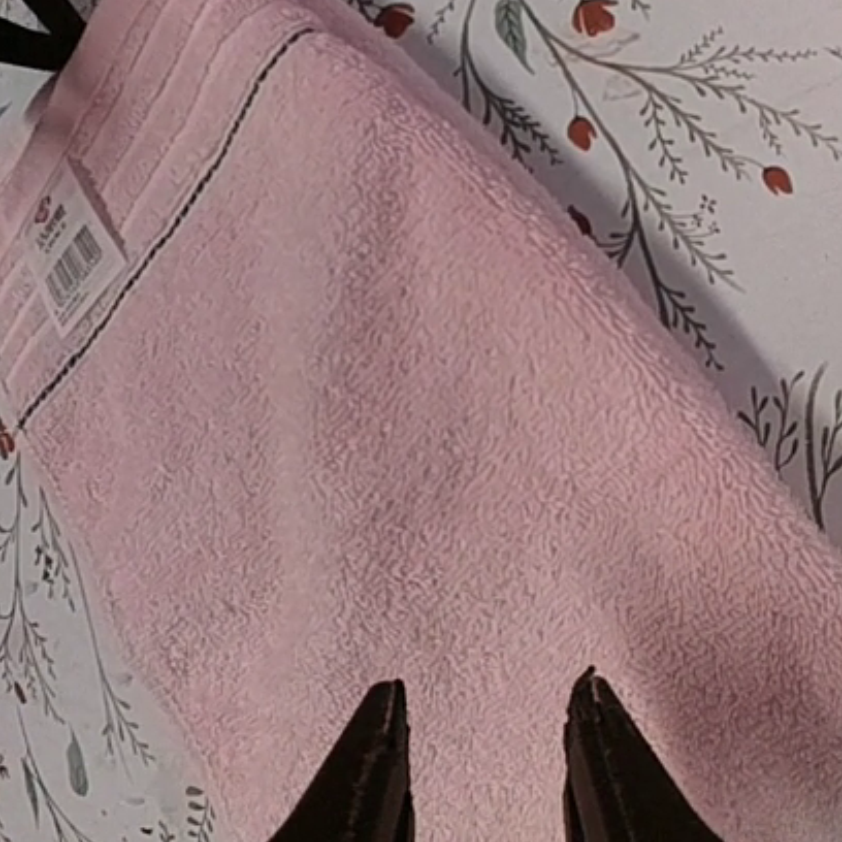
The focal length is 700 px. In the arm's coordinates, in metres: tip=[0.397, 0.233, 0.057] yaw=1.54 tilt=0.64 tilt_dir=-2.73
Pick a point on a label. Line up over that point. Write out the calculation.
Label: at (73, 254)
Spot straight below the gripper: (540, 646)
Gap right in the image ≈ -0.129 m
Gap up in the image ≈ 0.091 m
Image right, in the arm's axes = (cos(yaw), sin(yaw)) = (cos(1.54), sin(1.54)) = (0.031, 1.000)
Image up, in the arm's axes = (-sin(yaw), cos(yaw)) = (-1.000, 0.031)
Move = gap right * image right + gap up * image up = -0.129 * (0.031, 1.000) + 0.091 * (-1.000, 0.031) = (-0.095, -0.126) m
Target = tip + move = (0.397, 0.233) + (-0.095, -0.126) = (0.302, 0.107) m
Length of the move = sqrt((-0.095)^2 + (-0.126)^2) = 0.158 m
Lined up before the move (within 0.02 m)? 0.158 >= 0.02, so no
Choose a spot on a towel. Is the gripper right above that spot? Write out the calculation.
Towel: at (362, 430)
Spot straight below the gripper: (540, 646)
Gap right in the image ≈ -0.034 m
Gap up in the image ≈ 0.043 m
Image right, in the arm's axes = (cos(yaw), sin(yaw)) = (cos(1.54), sin(1.54)) = (0.031, 1.000)
Image up, in the arm's axes = (-sin(yaw), cos(yaw)) = (-1.000, 0.031)
Move = gap right * image right + gap up * image up = -0.034 * (0.031, 1.000) + 0.043 * (-1.000, 0.031) = (-0.044, -0.033) m
Target = tip + move = (0.397, 0.233) + (-0.044, -0.033) = (0.353, 0.200) m
Length of the move = sqrt((-0.044)^2 + (-0.033)^2) = 0.055 m
Lined up (within 0.02 m)? 0.055 >= 0.02, so no
